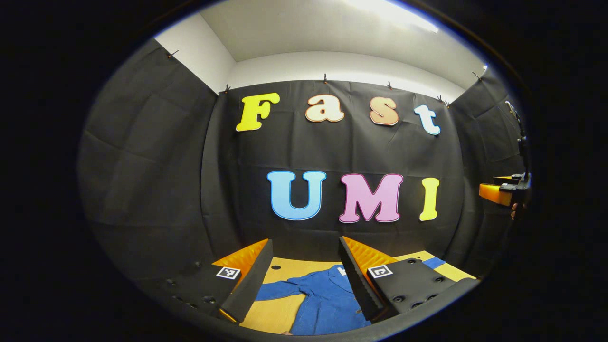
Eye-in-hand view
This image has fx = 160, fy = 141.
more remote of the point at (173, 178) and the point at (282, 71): the point at (282, 71)
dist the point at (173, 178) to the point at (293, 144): 76cm
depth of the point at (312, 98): 88cm
